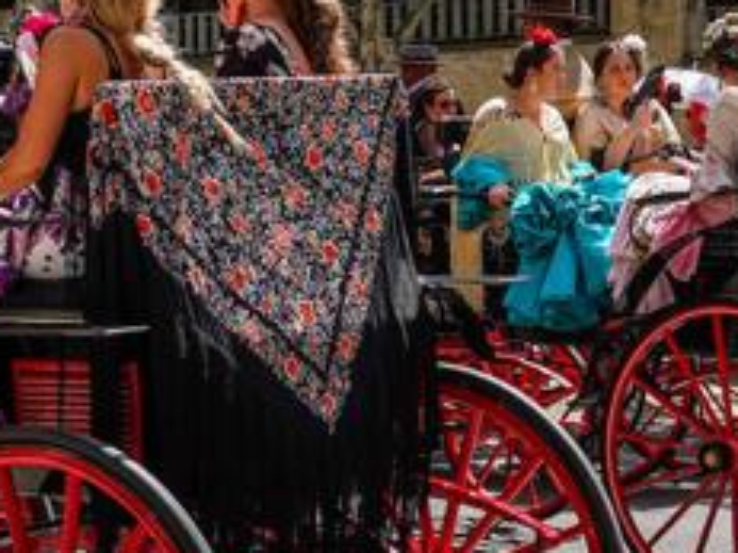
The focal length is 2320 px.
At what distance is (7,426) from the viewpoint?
516 centimetres

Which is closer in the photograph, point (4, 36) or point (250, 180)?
point (250, 180)

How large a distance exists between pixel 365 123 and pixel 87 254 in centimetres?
80

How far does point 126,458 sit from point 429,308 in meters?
1.40

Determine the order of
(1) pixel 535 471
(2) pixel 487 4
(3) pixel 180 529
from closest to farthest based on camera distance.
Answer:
(3) pixel 180 529, (1) pixel 535 471, (2) pixel 487 4

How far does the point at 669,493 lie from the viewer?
12.3m

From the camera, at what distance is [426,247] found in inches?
452

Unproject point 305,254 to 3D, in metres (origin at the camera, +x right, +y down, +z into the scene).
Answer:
(-0.15, -0.05, 5.35)

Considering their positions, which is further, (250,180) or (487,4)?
(487,4)

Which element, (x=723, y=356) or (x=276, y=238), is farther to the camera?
(x=723, y=356)

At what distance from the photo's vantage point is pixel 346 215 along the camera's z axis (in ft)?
17.9

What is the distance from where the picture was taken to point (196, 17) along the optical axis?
3105 centimetres

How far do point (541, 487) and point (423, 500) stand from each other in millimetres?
895

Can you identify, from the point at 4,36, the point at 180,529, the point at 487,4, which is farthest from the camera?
the point at 487,4

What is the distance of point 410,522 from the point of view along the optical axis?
5.61 m

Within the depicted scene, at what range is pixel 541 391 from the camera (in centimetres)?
1017

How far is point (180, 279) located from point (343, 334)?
1.72ft

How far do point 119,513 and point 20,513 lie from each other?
0.84 ft

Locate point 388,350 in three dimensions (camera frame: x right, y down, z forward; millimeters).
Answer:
(45, 175, 5546)

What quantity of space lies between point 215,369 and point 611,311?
4644mm

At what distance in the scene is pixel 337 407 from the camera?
5.34m

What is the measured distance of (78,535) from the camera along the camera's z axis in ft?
16.2

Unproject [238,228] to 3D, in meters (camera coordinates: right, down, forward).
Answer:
(-0.29, -0.11, 5.20)
